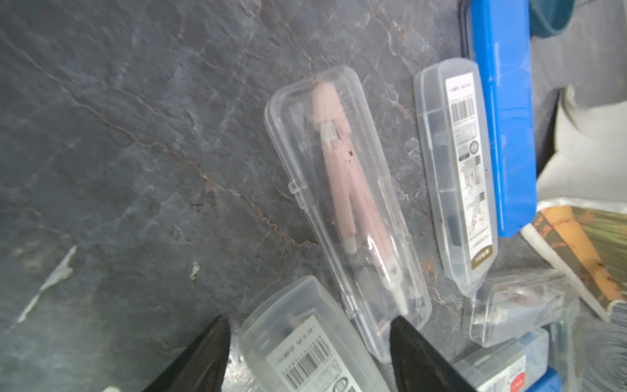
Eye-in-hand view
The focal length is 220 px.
- camera to the labelled frosted case seen at <456, 168> distance pls
No need to be exact. Use a full sentence.
- Measured from the camera, the labelled frosted case seen at <456, 168> is 13 cm away.
- farther from camera: the point at <271, 232> or the blue case seen at <500, 117>? Use a full sentence.
- Of the two, the point at <271, 232> and the blue case seen at <500, 117>, the farther is the blue case seen at <500, 117>.
- Distance from camera: which is greater, the pink compass seen at <342, 202> or the grey table seen at <132, 168>? Use a full sentence.
- For the pink compass seen at <342, 202> versus the grey table seen at <132, 168>, the deeper object is the pink compass.
- What's the camera depth reading for the point at <195, 291>? No need to be exact. Use a full sentence.
- Seen from the camera, the point at <195, 291> lies at a depth of 9 cm.
- What's the distance from my viewpoint to the point at <466, 364>? No need to be exact. Use a full sentence.
- In camera coordinates, the point at <466, 364> has a depth of 17 cm.
